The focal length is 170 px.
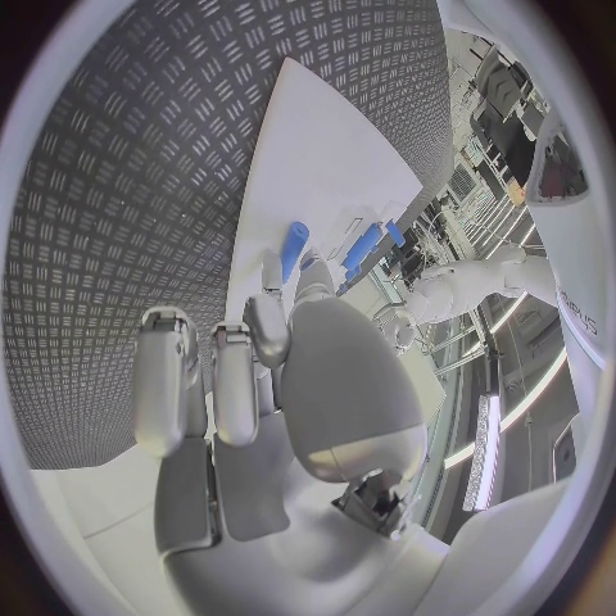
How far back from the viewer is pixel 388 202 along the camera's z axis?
231 mm

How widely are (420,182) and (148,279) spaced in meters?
0.431

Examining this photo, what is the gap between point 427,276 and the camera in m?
0.406

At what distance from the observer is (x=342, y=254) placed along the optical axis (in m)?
0.234

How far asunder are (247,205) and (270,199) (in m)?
0.016

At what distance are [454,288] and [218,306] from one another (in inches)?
20.66

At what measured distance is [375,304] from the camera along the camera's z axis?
4.284ft

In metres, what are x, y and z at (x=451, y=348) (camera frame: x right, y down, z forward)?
(2.349, 0.519, 2.107)

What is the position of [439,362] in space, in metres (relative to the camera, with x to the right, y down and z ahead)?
(2.061, 0.664, 2.070)

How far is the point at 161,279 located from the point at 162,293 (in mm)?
12

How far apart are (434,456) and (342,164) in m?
2.708

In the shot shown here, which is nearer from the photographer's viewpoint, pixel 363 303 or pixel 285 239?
pixel 285 239

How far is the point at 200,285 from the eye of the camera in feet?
0.401

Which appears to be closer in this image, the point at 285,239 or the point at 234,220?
the point at 234,220

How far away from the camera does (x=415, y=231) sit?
148.9cm

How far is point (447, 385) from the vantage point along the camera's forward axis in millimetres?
1969

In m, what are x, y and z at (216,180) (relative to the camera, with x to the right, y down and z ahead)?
(-0.044, -0.052, 0.073)

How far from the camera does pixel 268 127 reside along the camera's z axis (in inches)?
2.58

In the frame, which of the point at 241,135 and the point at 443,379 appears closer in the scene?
the point at 241,135

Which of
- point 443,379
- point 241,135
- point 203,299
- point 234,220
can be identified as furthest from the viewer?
point 443,379

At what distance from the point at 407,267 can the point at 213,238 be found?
2017 mm

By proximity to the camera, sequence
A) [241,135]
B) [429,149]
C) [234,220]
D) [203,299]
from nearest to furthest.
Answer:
1. [241,135]
2. [234,220]
3. [203,299]
4. [429,149]

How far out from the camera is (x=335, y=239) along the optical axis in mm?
208
